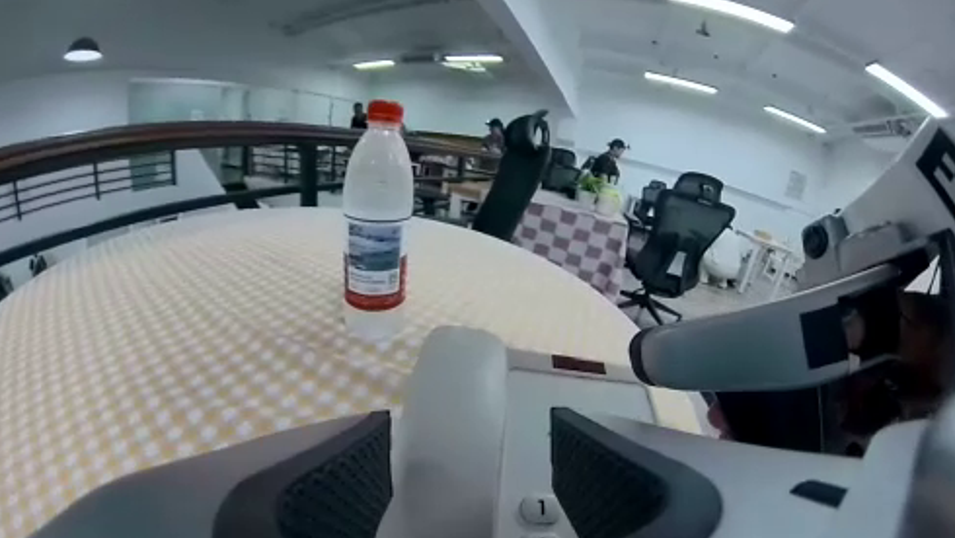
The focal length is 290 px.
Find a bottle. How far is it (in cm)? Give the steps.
Pixel: (381, 168)
Endpoints: (345, 220), (408, 220)
Size in the image = 408 − 345 = 63 px
Physical size ≈ 5.4 cm
Depth = focal length × physical size / size in the image = 290 × 5.4 / 63 = 24.9 cm
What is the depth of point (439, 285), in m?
0.423
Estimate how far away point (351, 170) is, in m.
0.230
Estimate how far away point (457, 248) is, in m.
0.593
